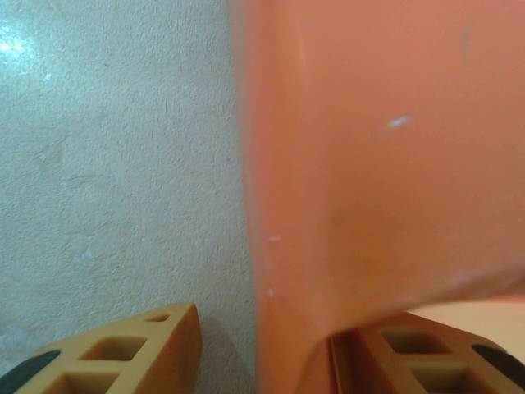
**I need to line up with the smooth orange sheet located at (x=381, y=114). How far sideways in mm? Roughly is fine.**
41mm to the right

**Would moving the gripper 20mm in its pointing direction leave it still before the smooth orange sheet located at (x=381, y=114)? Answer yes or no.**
yes

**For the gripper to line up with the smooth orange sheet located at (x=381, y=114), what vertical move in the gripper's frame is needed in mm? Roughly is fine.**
49mm up

